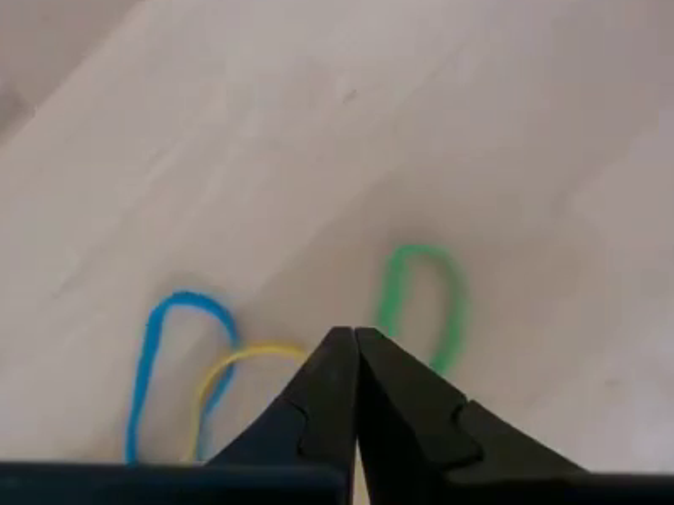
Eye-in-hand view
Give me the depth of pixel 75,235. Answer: Depth: 17.5 cm.
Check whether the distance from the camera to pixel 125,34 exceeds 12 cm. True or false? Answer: true
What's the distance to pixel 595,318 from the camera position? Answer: Pixel 595,318 sits about 19.1 cm away.
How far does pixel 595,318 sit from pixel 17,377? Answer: Close to 19.8 cm.
